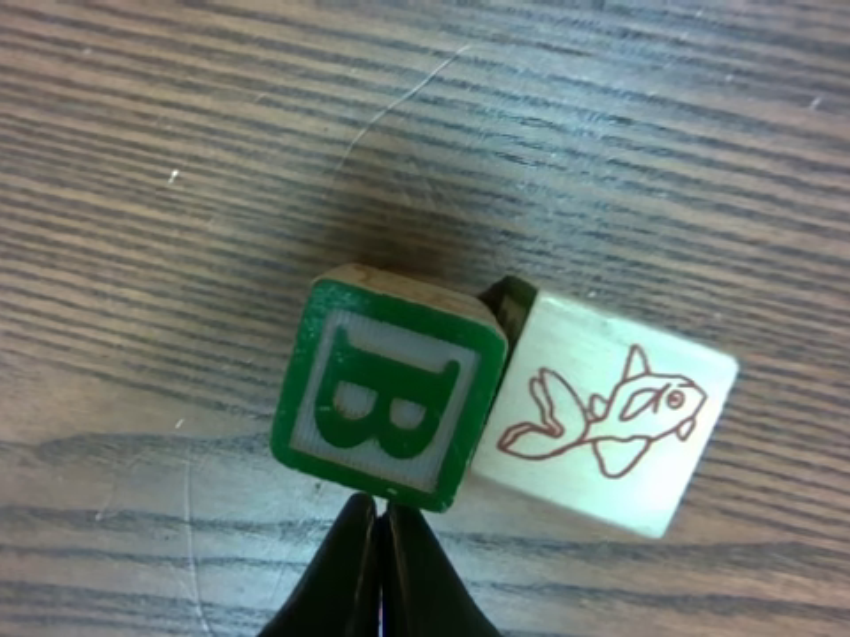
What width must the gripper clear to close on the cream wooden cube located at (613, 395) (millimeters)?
30mm.
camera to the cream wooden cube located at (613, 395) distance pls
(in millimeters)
81mm.
